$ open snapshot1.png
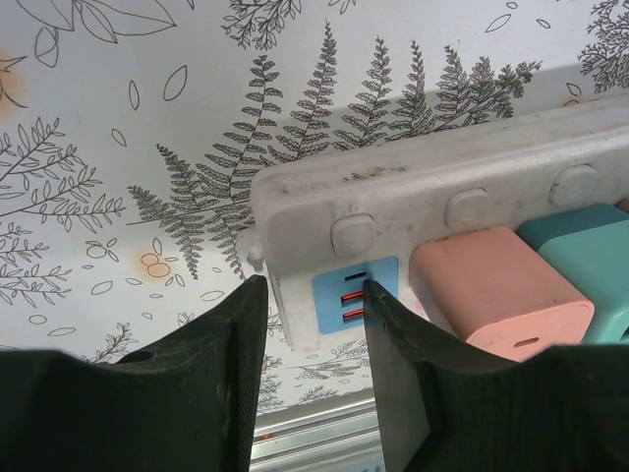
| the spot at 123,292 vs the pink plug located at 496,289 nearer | The pink plug located at 496,289. |
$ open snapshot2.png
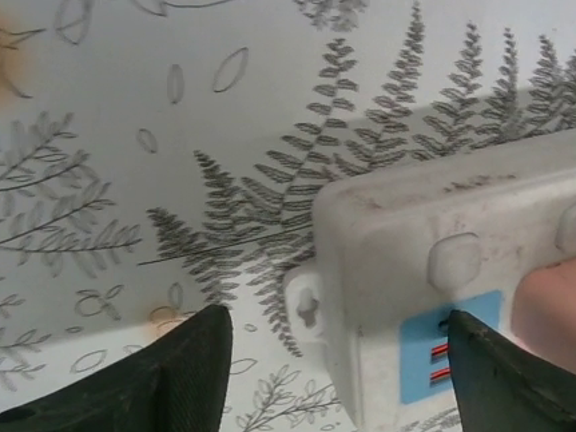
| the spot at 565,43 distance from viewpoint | 154 millimetres. |
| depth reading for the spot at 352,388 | 149 millimetres. |
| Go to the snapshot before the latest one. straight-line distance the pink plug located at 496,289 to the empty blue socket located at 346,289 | 52 millimetres. |
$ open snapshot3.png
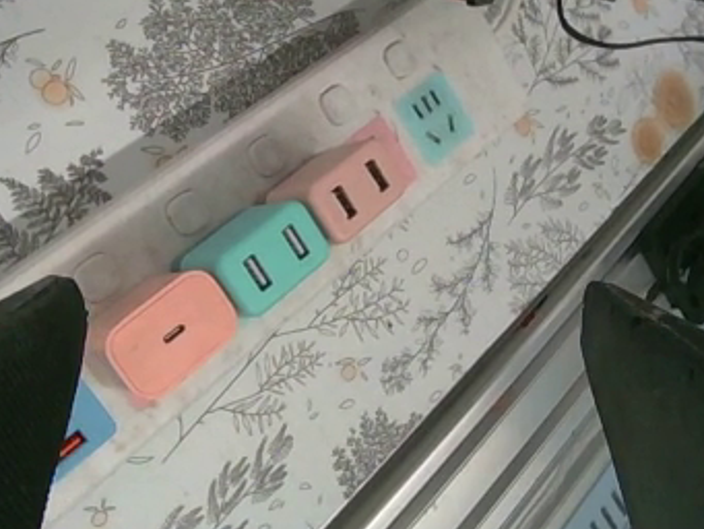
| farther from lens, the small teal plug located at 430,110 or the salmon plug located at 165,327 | The small teal plug. |
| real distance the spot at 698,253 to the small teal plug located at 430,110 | 228 millimetres. |
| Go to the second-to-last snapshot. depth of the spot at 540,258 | 145 millimetres. |
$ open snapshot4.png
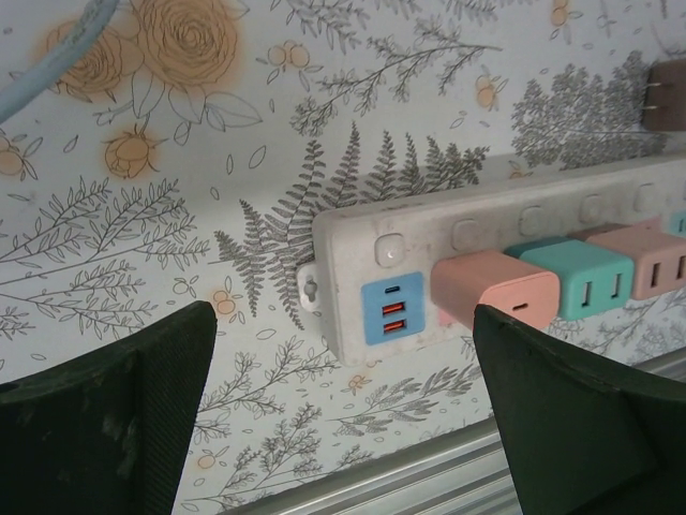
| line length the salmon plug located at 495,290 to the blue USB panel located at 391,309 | 55 millimetres. |
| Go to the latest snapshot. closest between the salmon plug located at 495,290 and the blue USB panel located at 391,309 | The salmon plug. |
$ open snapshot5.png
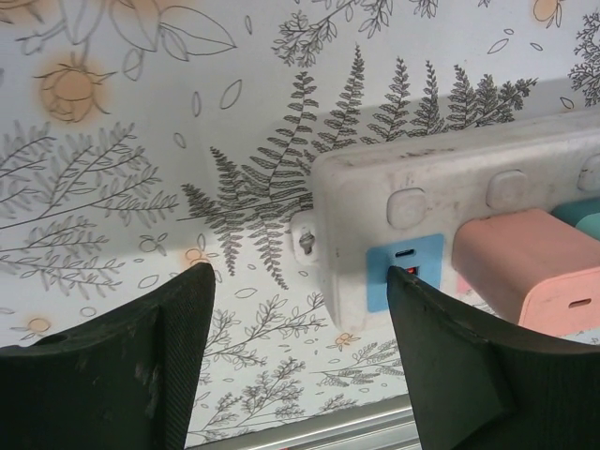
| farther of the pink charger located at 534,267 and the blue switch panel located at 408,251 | The blue switch panel. |
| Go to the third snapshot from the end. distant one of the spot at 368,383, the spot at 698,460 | The spot at 368,383. |
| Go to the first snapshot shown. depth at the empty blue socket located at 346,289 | 145 millimetres. |
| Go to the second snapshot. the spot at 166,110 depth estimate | 131 millimetres. |
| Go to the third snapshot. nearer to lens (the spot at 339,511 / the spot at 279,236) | The spot at 279,236. |
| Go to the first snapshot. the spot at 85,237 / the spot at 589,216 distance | 188 millimetres. |
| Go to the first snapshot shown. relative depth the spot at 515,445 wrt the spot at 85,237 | -101 millimetres. |
